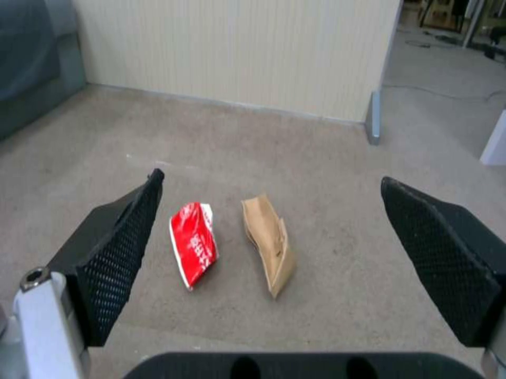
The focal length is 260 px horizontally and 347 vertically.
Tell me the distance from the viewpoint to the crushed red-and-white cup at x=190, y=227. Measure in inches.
21.8

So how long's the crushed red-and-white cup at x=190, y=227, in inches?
5.9

